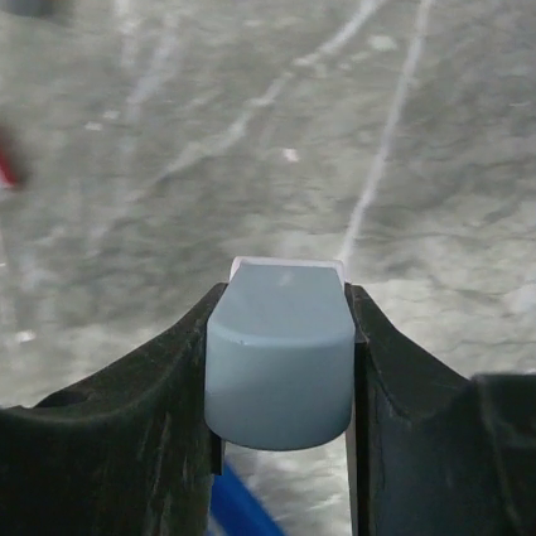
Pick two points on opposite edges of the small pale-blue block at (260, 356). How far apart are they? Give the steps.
True span ≈ 2.6 cm
Edges: (207, 355), (353, 360)
Apparent span = √((353 − 207)² + (360 − 355)²) = 146 px
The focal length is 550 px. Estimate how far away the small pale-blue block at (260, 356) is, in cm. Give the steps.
Depth = focal length × true span ÷ apparent span = 550 × 2.6 ÷ 146 = 9.8 cm
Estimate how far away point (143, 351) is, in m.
0.098
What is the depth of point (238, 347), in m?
0.093
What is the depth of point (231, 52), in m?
0.215
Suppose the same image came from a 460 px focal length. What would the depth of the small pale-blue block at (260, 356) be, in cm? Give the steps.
Depth = focal length × true span ÷ apparent span = 460 × 2.6 ÷ 146 = 8.2 cm
